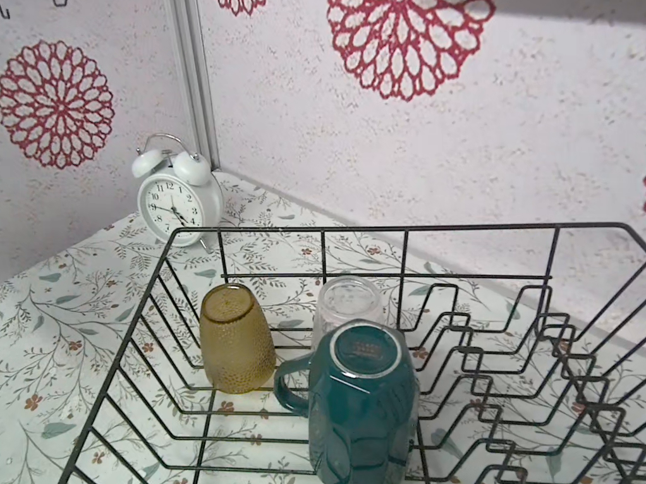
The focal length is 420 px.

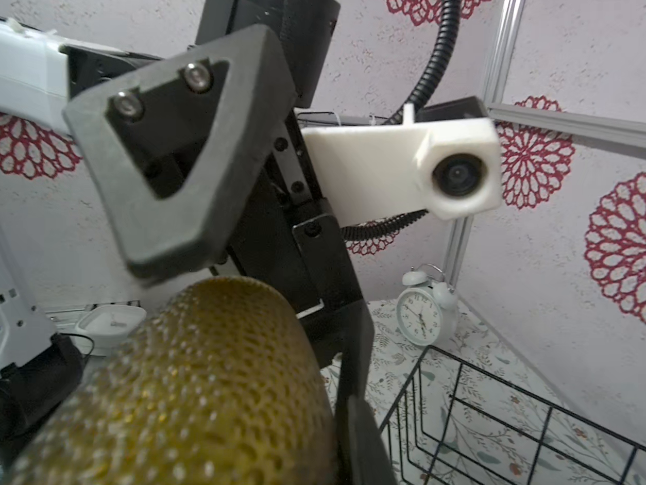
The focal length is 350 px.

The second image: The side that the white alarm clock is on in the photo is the right.
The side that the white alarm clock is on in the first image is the left.
